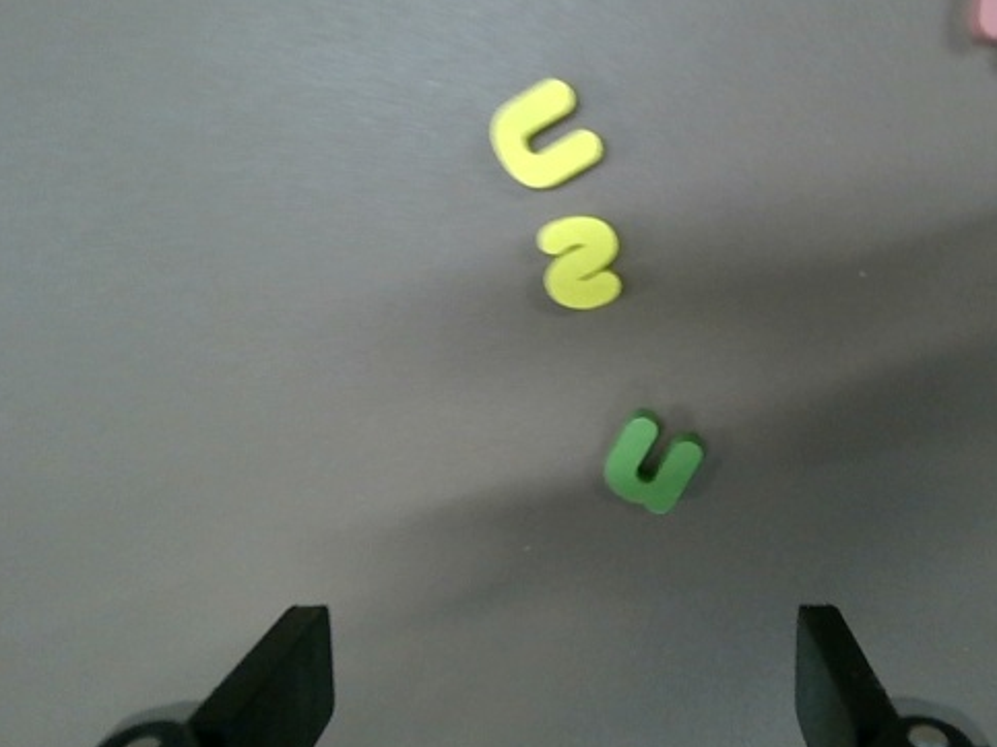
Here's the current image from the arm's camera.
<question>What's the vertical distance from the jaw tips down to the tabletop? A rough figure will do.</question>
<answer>~7 cm</answer>
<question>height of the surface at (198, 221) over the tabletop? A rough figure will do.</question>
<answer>~0 cm</answer>
